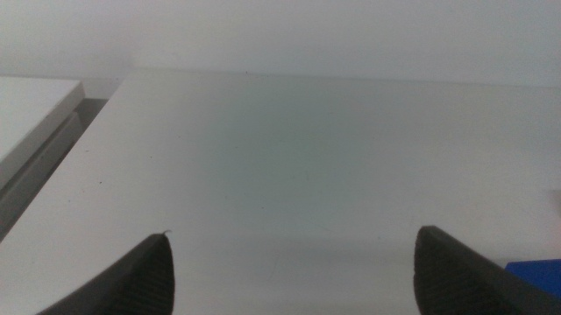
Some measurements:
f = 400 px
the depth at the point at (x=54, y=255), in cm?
30.5 cm.
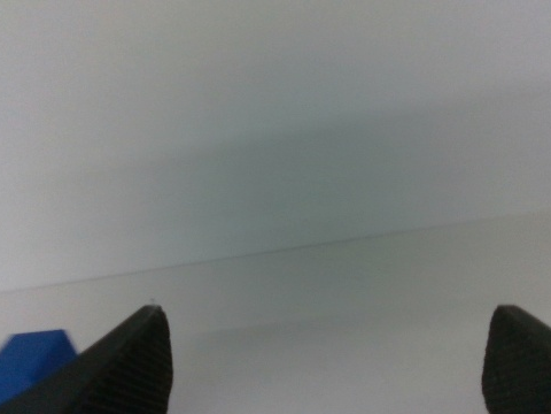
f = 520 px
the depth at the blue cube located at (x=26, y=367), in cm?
38.2 cm.
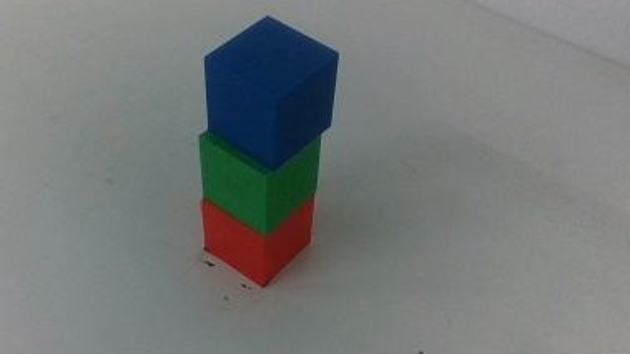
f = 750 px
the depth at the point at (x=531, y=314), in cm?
47.5 cm.
